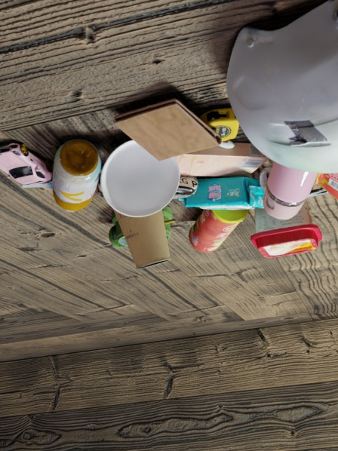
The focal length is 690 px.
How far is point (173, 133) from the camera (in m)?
0.910
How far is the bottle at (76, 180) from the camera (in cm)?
104.9
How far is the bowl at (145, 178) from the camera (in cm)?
102.3
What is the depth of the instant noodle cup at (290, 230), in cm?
121.8
